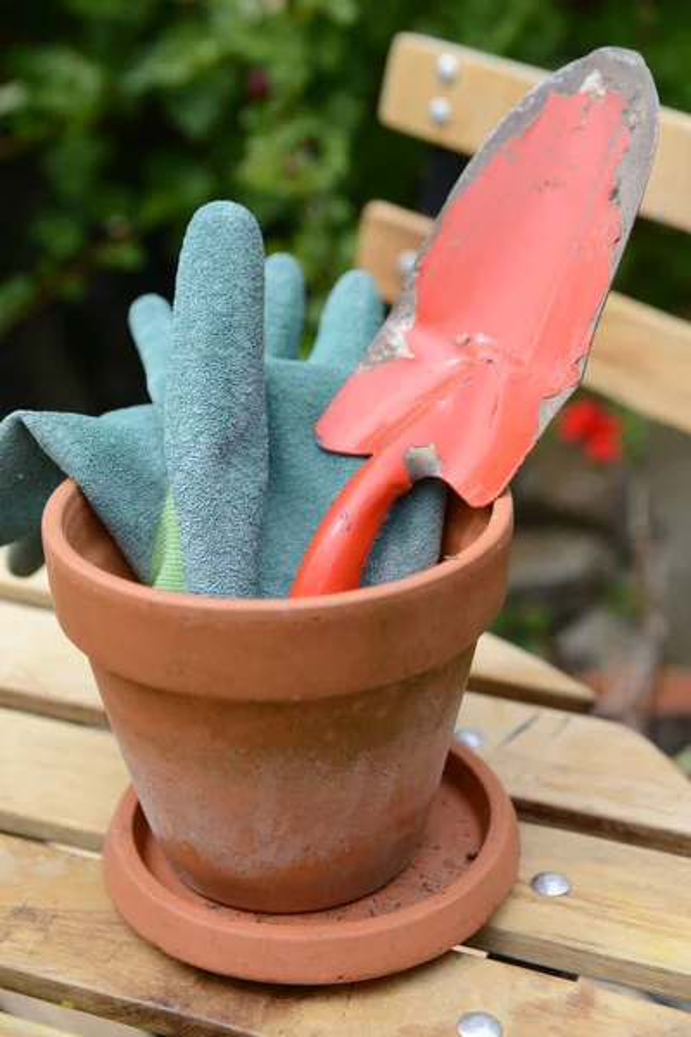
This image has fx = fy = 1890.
I want to know how far the pot drainage saucer near <342, 932> is from the camera. Round it.
57 cm.
How wide is the garden trowel where the fingers would close on it? Round it.
6 cm.
How far is the clay pot rim near <261, 607> located from the gardening glove near <232, 427>? Round it.
8 cm.
How far from the camera would you say the gardening glove near <232, 427> is? Round it.
59 cm.
